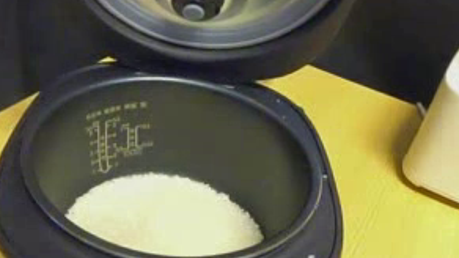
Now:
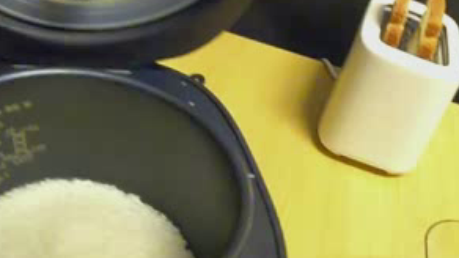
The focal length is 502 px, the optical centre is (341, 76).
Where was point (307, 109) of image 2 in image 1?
[395, 145]
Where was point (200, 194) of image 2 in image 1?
[280, 192]
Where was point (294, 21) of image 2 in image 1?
[395, 69]
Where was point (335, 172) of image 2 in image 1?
[414, 202]
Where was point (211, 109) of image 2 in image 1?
[299, 122]
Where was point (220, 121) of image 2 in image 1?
[306, 132]
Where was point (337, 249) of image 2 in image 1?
out of view
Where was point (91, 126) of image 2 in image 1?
[195, 129]
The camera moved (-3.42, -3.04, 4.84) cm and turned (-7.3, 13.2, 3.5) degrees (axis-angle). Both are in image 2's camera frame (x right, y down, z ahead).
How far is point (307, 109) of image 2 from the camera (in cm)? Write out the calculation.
In image 1: (395, 145)
Lens distortion: too large to triangulate
Depth by eye ≈ 66.6 cm
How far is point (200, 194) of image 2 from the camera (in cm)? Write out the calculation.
In image 1: (280, 192)
Lens distortion: too large to triangulate
Depth by eye ≈ 31.9 cm
